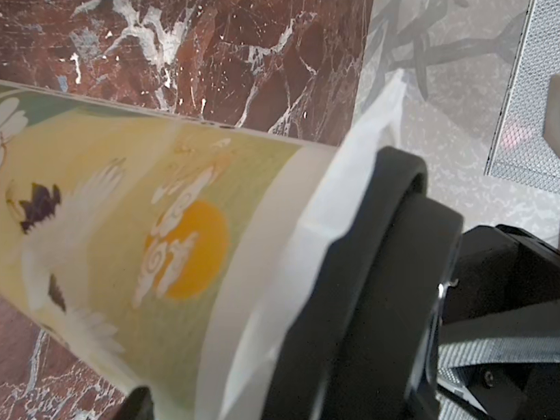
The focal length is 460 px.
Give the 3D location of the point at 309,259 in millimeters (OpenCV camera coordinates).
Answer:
(5, 8, 84)

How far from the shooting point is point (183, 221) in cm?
9.6

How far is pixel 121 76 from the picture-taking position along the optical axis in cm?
25.1

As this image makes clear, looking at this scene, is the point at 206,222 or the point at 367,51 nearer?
the point at 206,222

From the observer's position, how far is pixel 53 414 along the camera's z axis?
0.286m

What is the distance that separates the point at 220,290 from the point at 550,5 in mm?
620

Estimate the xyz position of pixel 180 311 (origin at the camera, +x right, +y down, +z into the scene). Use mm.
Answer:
(-19, 18, 91)

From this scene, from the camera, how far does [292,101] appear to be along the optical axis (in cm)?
48.0

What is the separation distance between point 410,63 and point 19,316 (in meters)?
0.653

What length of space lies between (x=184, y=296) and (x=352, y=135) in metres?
0.046

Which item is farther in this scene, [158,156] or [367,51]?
[367,51]

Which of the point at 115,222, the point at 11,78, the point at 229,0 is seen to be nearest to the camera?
the point at 115,222

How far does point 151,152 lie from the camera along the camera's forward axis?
11.0 cm

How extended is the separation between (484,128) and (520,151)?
0.362ft

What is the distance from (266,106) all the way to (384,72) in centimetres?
38.4

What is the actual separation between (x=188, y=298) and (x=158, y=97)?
21.9cm

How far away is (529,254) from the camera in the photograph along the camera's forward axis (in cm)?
19.6

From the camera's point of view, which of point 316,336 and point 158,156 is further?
point 158,156

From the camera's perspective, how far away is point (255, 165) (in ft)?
0.327

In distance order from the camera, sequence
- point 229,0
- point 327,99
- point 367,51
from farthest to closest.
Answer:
point 367,51 → point 327,99 → point 229,0

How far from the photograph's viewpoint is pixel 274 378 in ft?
0.268

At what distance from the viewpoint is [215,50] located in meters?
0.325

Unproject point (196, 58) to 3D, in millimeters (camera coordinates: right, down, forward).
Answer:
(-59, -100, 308)
